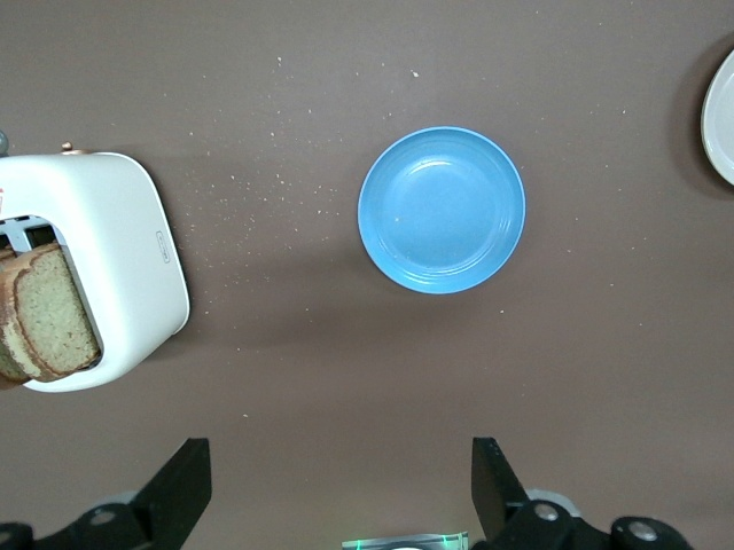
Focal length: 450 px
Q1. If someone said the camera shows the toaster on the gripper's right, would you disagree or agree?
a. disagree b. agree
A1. a. disagree

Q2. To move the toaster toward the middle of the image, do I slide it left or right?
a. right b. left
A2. a. right

